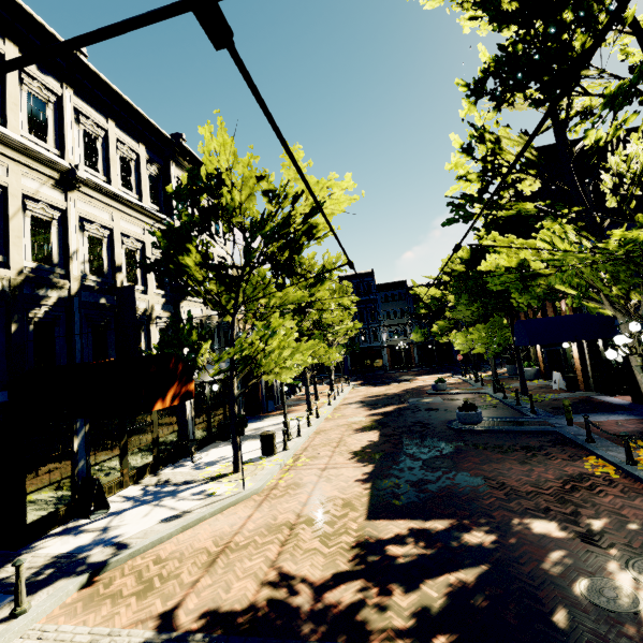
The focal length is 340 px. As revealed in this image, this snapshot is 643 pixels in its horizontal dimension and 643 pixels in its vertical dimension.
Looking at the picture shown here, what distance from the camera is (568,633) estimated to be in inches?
182

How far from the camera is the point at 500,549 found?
651 cm

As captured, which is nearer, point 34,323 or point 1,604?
point 1,604

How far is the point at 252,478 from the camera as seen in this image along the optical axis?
11.3 m

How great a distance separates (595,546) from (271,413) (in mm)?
18877

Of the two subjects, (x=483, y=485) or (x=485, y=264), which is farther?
(x=485, y=264)

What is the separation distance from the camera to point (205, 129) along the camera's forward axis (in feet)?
36.5

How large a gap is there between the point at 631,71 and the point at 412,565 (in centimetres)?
1424

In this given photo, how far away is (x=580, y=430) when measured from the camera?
12.4m

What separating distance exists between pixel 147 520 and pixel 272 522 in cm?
337

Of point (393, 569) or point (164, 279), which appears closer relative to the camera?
point (393, 569)

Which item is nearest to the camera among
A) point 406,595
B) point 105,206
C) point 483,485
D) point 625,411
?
point 406,595

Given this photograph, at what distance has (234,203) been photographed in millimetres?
11776

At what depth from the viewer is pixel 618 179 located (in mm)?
10660

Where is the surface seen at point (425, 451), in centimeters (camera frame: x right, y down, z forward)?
(374, 466, 1246)

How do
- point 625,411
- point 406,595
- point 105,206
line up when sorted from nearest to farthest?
point 406,595 < point 105,206 < point 625,411

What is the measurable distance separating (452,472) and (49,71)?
17.3 m

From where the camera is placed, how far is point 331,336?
101ft

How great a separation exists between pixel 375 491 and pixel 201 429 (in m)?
9.41

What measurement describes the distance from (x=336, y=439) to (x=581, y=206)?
12383 millimetres

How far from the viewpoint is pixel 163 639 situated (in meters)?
5.24

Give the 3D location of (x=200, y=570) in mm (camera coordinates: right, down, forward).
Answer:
(-2392, 4899, 6858)

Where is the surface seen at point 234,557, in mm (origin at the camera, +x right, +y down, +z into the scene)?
(-1794, 4857, 7169)
